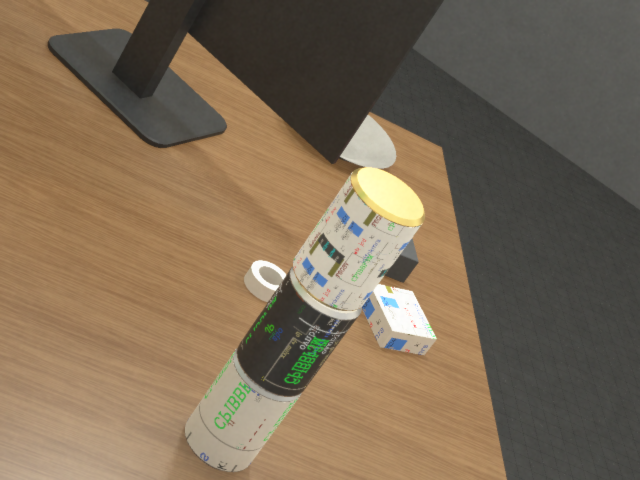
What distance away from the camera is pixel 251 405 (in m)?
1.21

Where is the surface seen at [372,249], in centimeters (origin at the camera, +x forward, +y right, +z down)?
(111.3, 4.4, 0.8)

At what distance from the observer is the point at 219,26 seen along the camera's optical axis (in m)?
1.65

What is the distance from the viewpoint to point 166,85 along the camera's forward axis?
1.76 meters

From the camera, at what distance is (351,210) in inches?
43.59

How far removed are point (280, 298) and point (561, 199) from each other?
3.33 meters

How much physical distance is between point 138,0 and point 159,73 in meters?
0.29

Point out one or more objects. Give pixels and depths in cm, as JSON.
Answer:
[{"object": "can", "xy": [291, 339], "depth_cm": 116.7}]

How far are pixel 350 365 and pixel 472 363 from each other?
0.21m

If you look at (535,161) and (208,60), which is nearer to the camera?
(208,60)

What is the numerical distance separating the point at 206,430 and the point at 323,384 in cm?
24.0

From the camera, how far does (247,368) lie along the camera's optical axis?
1.20 m

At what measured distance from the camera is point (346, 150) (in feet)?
6.27

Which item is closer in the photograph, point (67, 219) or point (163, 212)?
point (67, 219)

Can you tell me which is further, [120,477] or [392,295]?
[392,295]

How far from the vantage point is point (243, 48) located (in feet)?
5.36

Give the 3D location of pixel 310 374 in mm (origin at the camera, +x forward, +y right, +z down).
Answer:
(1198, -9, 122)

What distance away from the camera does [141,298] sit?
1.40 metres
